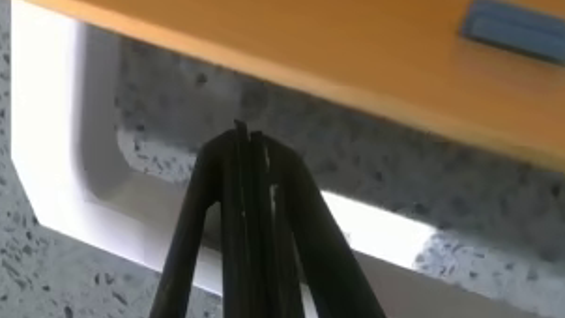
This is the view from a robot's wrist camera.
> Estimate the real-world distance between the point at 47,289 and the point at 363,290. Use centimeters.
11.6 centimeters.
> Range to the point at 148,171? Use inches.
6.1 inches.
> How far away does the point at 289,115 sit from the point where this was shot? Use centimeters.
13.9 centimeters.
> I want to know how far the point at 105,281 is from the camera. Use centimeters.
16.7 centimeters.
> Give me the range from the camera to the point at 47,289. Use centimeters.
17.3 centimeters.
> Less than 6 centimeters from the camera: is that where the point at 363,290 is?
No.
